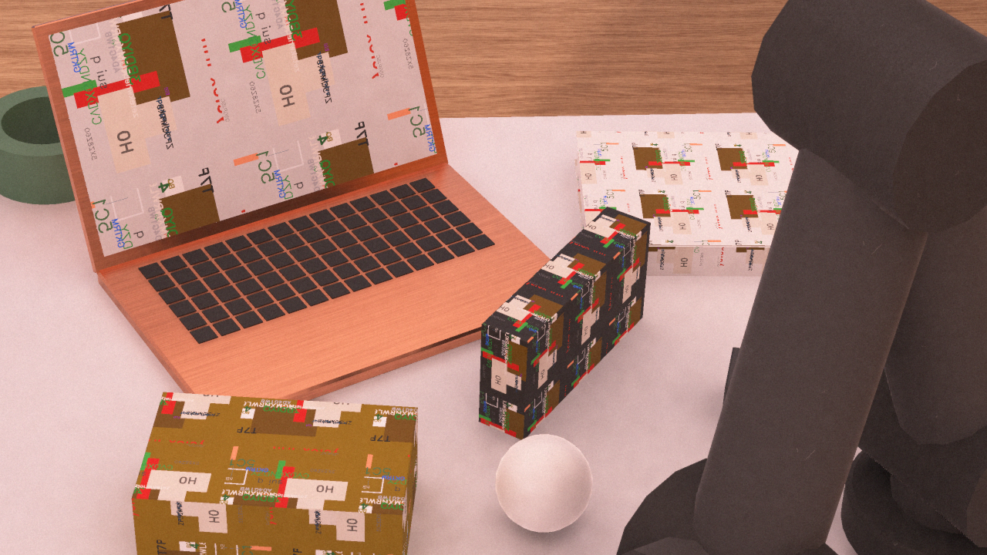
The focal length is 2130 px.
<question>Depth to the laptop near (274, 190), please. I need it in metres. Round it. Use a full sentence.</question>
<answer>Measured from the camera, the laptop near (274, 190) is 1.7 m away.</answer>
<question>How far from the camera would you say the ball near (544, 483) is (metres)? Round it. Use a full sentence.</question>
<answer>The distance from the camera to the ball near (544, 483) is 1.4 m.</answer>
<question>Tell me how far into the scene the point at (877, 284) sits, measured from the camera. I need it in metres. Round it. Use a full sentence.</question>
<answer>In this image, the depth of the point at (877, 284) is roughly 1.2 m.</answer>
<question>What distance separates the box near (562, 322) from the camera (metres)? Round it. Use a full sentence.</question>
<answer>The z-distance from the camera to the box near (562, 322) is 1.5 m.</answer>
